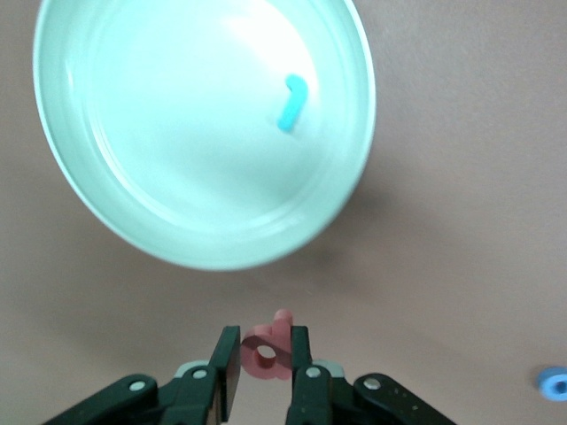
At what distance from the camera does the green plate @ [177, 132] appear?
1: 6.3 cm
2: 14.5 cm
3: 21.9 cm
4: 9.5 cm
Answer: 3: 21.9 cm
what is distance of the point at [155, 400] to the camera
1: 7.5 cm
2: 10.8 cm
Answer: 2: 10.8 cm
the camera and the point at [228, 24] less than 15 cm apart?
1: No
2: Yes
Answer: 1: No
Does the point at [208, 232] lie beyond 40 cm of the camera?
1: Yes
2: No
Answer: 2: No
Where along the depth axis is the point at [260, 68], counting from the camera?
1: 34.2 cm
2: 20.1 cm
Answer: 2: 20.1 cm
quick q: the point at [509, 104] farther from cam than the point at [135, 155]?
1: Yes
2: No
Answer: 2: No
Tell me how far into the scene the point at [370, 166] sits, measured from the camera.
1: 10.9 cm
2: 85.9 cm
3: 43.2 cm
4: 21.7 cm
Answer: 4: 21.7 cm
